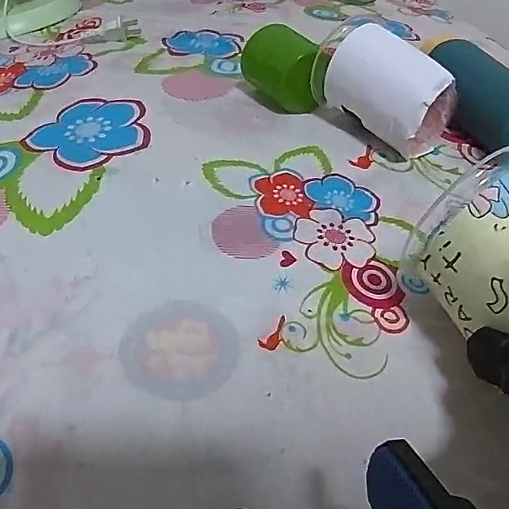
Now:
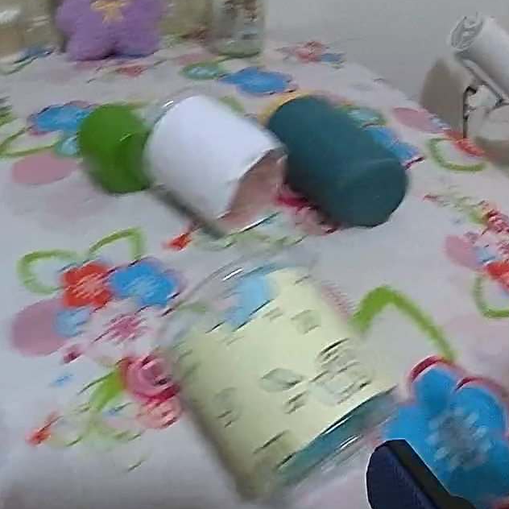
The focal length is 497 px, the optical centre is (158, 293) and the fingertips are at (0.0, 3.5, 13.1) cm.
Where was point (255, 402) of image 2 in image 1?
out of view
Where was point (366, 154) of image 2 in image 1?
out of view
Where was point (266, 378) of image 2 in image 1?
out of view
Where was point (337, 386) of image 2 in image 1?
out of view
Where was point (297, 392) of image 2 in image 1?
out of view
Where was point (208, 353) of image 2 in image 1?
[478, 240]
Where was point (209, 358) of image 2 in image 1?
[480, 244]
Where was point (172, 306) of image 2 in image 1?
[375, 219]
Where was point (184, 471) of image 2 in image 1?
[430, 377]
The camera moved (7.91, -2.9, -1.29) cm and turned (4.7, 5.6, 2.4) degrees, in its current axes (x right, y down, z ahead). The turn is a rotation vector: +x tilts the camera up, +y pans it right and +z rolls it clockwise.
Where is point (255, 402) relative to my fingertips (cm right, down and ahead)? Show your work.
In image 1: out of view, so can't triangulate
Depth by eye ≈ 15.5 cm
Right of the camera = (x - centre x) · depth / focal length = (255 - 158) · 15.5 / 497 = 3.0 cm
Down from the camera = (y - centre y) · depth / focal length = (402 - 293) · 15.5 / 497 = 3.4 cm
Offset = (right, down, depth) - fingertips = (3.0, 3.4, 15.5) - (0.0, 3.5, 13.1) = (3.0, -0.1, 2.4) cm
Between the fingers? no
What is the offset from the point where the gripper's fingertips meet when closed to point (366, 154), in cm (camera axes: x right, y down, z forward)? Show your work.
In image 1: out of view, so can't triangulate
Depth by eye ≈ 27.6 cm
Right of the camera ≈ 12.7 cm
Down from the camera ≈ -8.5 cm
Offset = (right, down, depth) - fingertips = (12.7, -8.5, 27.6) - (0.0, 3.5, 13.1) = (12.7, -12.0, 14.5) cm
Between the fingers? no
